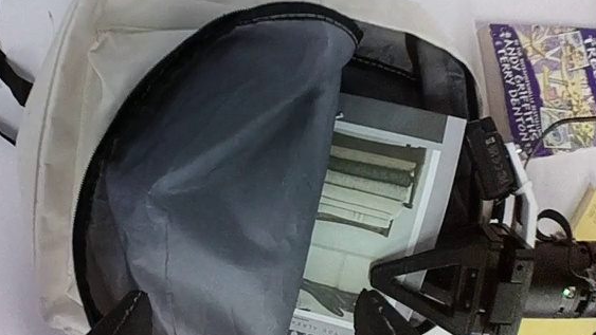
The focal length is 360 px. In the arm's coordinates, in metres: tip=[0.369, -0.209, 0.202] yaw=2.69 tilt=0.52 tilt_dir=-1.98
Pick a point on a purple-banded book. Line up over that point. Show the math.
Purple-banded book: at (545, 70)
Spot straight below the gripper: (264, 227)
Gap right in the image ≈ 0.275 m
Gap up in the image ≈ 0.116 m
Image right, in the arm's axes = (cos(yaw), sin(yaw)) = (cos(2.69), sin(2.69)) = (-0.900, 0.436)
Image up, in the arm's axes = (-sin(yaw), cos(yaw)) = (-0.436, -0.900)
Move = gap right * image right + gap up * image up = 0.275 * (-0.900, 0.436) + 0.116 * (-0.436, -0.900) = (-0.298, 0.015) m
Target = tip + move = (0.369, -0.209) + (-0.298, 0.015) = (0.071, -0.194) m
Length of the move = sqrt((-0.298)^2 + 0.015^2) = 0.298 m
Lined up before moving (within 0.02 m)? 0.298 >= 0.02, so no
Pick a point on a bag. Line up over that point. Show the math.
Bag: at (176, 135)
Spot straight below the gripper: (264, 227)
Gap right in the image ≈ -0.050 m
Gap up in the image ≈ 0.053 m
Image right, in the arm's axes = (cos(yaw), sin(yaw)) = (cos(2.69), sin(2.69)) = (-0.900, 0.436)
Image up, in the arm's axes = (-sin(yaw), cos(yaw)) = (-0.436, -0.900)
Move = gap right * image right + gap up * image up = -0.050 * (-0.900, 0.436) + 0.053 * (-0.436, -0.900) = (0.022, -0.070) m
Target = tip + move = (0.369, -0.209) + (0.022, -0.070) = (0.391, -0.279) m
Length of the move = sqrt(0.022^2 + (-0.070)^2) = 0.073 m
Lined up before moving (within 0.02 m)? 0.073 >= 0.02, so no
